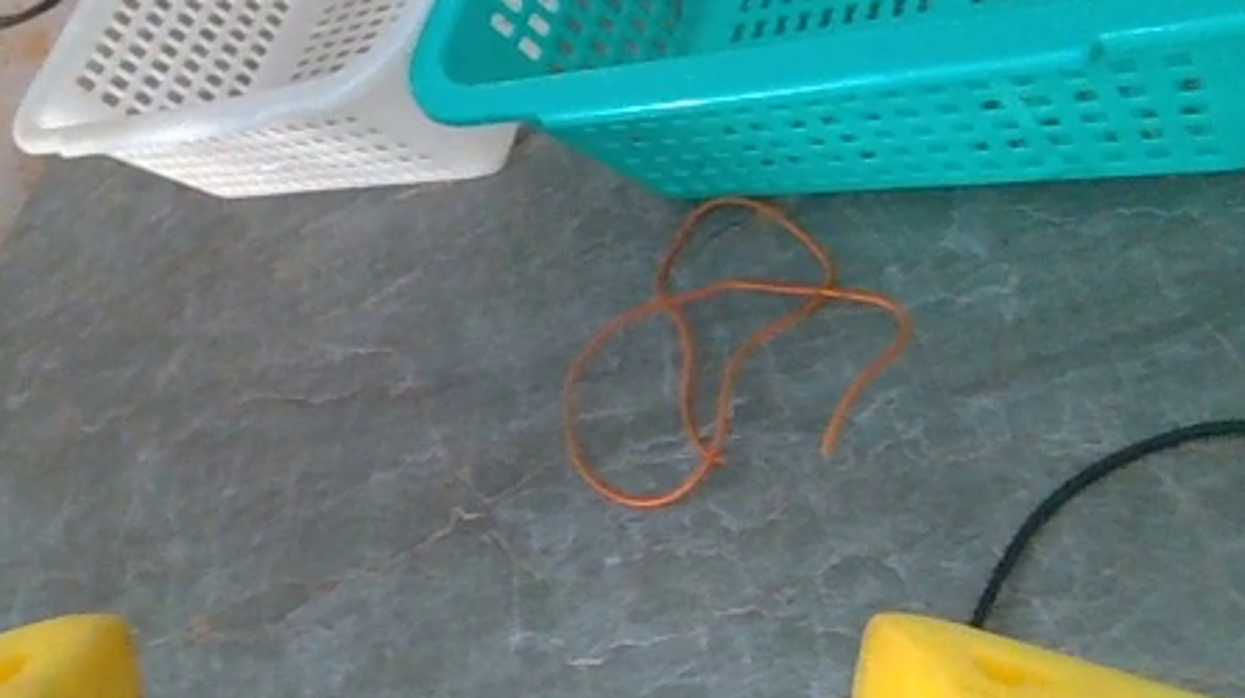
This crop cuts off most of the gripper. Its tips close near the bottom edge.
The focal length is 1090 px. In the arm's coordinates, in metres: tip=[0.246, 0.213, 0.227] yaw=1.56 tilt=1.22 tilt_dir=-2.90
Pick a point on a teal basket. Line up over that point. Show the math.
Teal basket: at (1126, 6)
Where the gripper would land: below the image
Error right in the image ≈ 0.079 m
Error up in the image ≈ 0.143 m
Image right, in the arm's axes = (cos(yaw), sin(yaw)) = (cos(1.56), sin(1.56)) = (0.011, 1.000)
Image up, in the arm's axes = (-sin(yaw), cos(yaw)) = (-1.000, 0.011)
Move = error right × image right + error up × image up = 0.079 × (0.011, 1.000) + 0.143 × (-1.000, 0.011) = (-0.142, 0.081) m
Target = tip + move = (0.246, 0.213) + (-0.142, 0.081) = (0.104, 0.294) m
Distance to move = √((-0.142)² + 0.081²) = 0.163 m
Lined up to begin with (within 0.02 m)? 0.163 ≥ 0.02, so no
